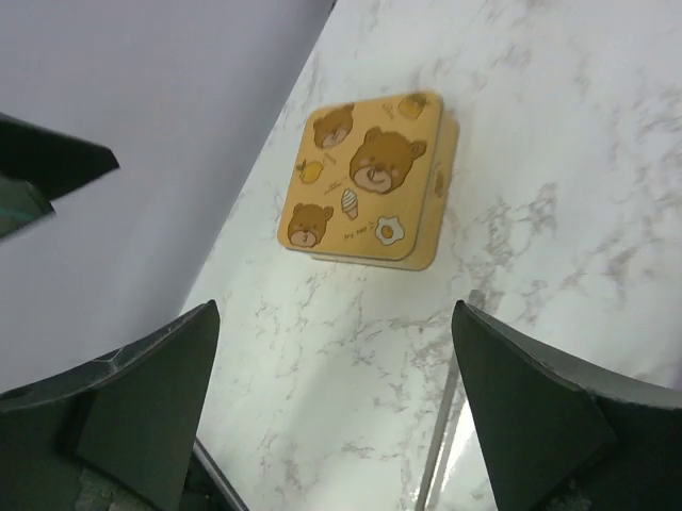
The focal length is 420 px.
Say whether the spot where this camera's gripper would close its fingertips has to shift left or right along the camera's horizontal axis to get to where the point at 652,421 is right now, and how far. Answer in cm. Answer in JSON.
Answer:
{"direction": "right", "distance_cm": 4.3}

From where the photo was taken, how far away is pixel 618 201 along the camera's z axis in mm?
354

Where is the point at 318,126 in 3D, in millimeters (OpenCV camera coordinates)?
(-26, -161, 512)

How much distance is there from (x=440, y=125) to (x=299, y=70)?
379 millimetres

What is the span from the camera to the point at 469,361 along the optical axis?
0.131 meters

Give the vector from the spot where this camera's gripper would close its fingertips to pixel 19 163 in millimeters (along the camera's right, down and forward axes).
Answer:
(-116, -55, 2)

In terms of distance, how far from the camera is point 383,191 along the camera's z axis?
428 mm

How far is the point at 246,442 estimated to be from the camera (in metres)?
0.529

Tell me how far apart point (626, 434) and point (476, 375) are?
65 millimetres

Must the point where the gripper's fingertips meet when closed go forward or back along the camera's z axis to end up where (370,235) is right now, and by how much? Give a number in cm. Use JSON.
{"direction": "forward", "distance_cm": 27.4}

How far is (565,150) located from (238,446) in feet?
1.674

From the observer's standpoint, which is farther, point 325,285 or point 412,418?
point 325,285

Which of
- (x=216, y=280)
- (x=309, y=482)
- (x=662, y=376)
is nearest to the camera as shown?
(x=662, y=376)

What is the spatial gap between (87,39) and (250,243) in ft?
1.069

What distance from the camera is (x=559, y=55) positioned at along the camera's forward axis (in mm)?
418

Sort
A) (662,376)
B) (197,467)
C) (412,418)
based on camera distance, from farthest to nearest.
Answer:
1. (197,467)
2. (412,418)
3. (662,376)

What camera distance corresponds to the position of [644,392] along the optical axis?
0.070m

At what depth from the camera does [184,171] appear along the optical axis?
65.4cm

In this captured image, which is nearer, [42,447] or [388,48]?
[42,447]

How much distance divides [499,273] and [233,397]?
381 millimetres

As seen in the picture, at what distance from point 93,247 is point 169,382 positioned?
59.7 cm

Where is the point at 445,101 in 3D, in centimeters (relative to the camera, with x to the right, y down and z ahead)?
(12.5, -18.1, 48.5)

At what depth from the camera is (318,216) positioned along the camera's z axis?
0.473 meters

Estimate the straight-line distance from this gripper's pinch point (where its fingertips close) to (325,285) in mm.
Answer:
371

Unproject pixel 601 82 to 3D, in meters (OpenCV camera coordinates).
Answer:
(0.247, -0.164, 0.388)

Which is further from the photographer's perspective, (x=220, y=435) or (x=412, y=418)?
(x=220, y=435)

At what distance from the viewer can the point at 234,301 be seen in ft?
2.001
